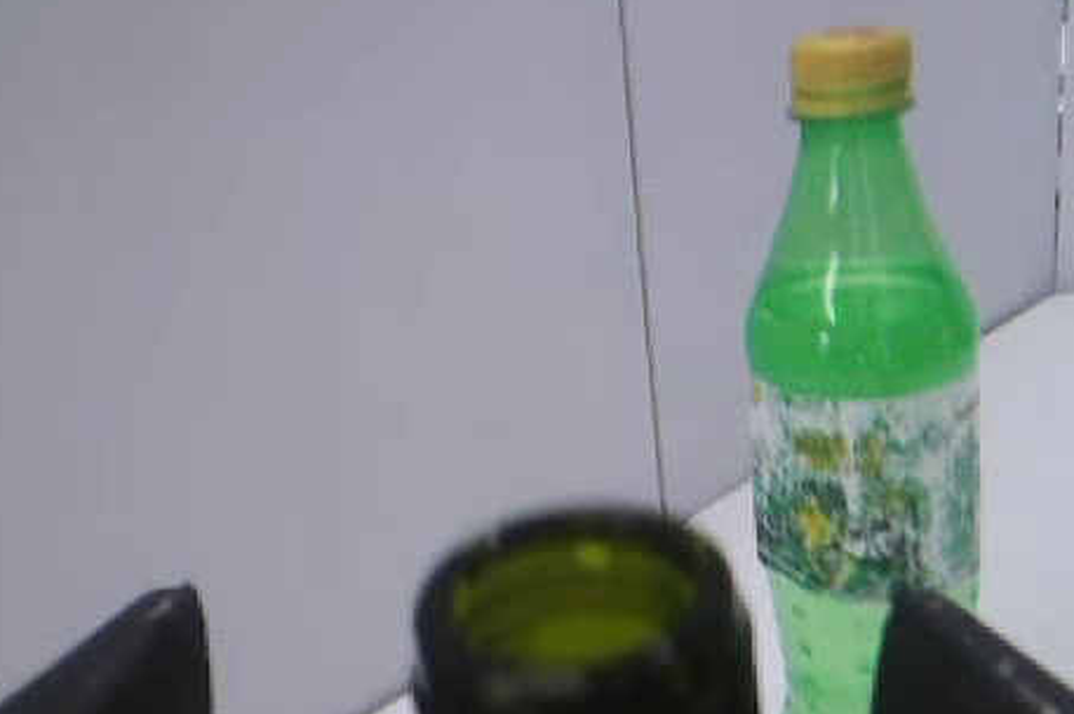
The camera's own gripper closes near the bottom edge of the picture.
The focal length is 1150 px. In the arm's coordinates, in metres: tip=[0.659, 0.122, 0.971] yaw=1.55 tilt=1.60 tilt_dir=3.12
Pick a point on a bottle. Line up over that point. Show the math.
Bottle: at (863, 329)
Spot straight below the gripper: below the image
Error right in the image ≈ 0.084 m
Error up in the image ≈ 0.187 m
Image right, in the arm's axes = (cos(yaw), sin(yaw)) = (cos(1.55), sin(1.55)) = (0.021, 1.000)
Image up, in the arm's axes = (-sin(yaw), cos(yaw)) = (-1.000, 0.021)
Move = error right × image right + error up × image up = 0.084 × (0.021, 1.000) + 0.187 × (-1.000, 0.021) = (-0.185, 0.088) m
Target = tip + move = (0.659, 0.122) + (-0.185, 0.088) = (0.474, 0.210) m
Length of the move = √((-0.185)² + 0.088²) = 0.205 m
Lined up before the move (within 0.02 m)? 0.205 ≥ 0.02, so no
